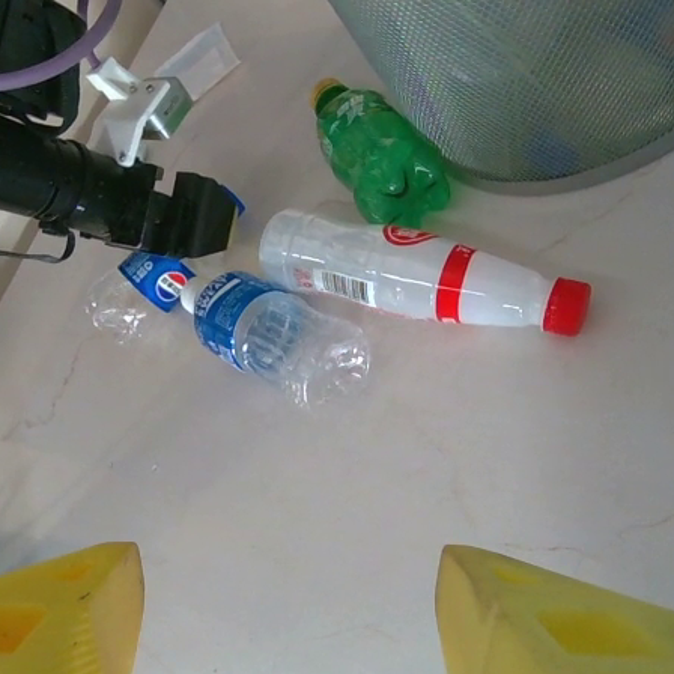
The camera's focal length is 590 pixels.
Rotate the picture 90 degrees clockwise. Does the green bottle at <393, 172> end up below or above the red cap at <570, 297>? Format: JSON
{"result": "above"}
If a text caption were centered exactly between the red cap at <570, 297> and the crushed blue-labelled bottle at <312, 354>, on which side of the caption would the crushed blue-labelled bottle at <312, 354> be: left or right? Format: JSON
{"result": "left"}
